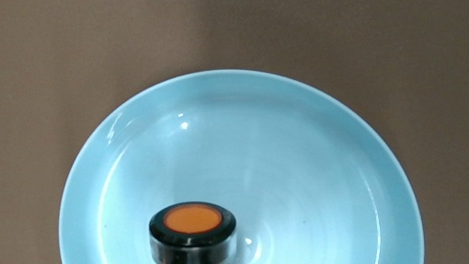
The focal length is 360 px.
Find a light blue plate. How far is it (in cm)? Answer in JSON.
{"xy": [258, 144], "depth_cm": 18.1}
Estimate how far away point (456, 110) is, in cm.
16.9
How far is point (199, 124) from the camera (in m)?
0.18
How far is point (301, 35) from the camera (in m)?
0.17
